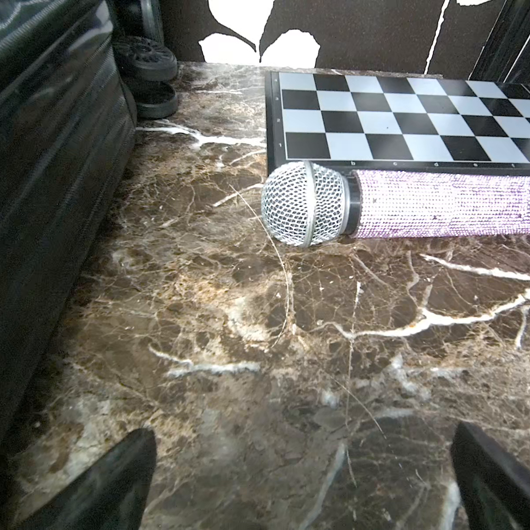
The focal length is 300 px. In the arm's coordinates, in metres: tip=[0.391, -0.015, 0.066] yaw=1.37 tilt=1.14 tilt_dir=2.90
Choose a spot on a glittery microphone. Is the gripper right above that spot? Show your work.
Glittery microphone: pixel (429, 204)
Where the gripper would land: (290, 464)
Gap right in the image: about 0.082 m
Gap up in the image: about 0.129 m
Image right, in the arm's axes = (cos(yaw), sin(yaw)) = (cos(1.37), sin(1.37)) = (0.199, 0.980)
Image up, in the arm's axes = (-sin(yaw), cos(yaw)) = (-0.980, 0.199)
Move = gap right * image right + gap up * image up = 0.082 * (0.199, 0.980) + 0.129 * (-0.980, 0.199) = (-0.110, 0.106) m
Goal = tip + move = (0.391, -0.015) + (-0.110, 0.106) = (0.281, 0.091) m
Length of the move = sqrt((-0.110)^2 + 0.106^2) = 0.153 m
Lined up (within 0.02 m)? 0.153 >= 0.02, so no
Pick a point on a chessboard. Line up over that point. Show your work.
Chessboard: pixel (421, 119)
Where the gripper would land: (290, 464)
Gap right in the image: about 0.102 m
Gap up in the image: about 0.234 m
Image right, in the arm's axes = (cos(yaw), sin(yaw)) = (cos(1.37), sin(1.37)) = (0.199, 0.980)
Image up, in the arm's axes = (-sin(yaw), cos(yaw)) = (-0.980, 0.199)
Move = gap right * image right + gap up * image up = 0.102 * (0.199, 0.980) + 0.234 * (-0.980, 0.199) = (-0.209, 0.147) m
Goal = tip + move = (0.391, -0.015) + (-0.209, 0.147) = (0.182, 0.132) m
Length of the move = sqrt((-0.209)^2 + 0.147^2) = 0.256 m
Lined up before moving (within 0.02 m)? 0.256 >= 0.02, so no
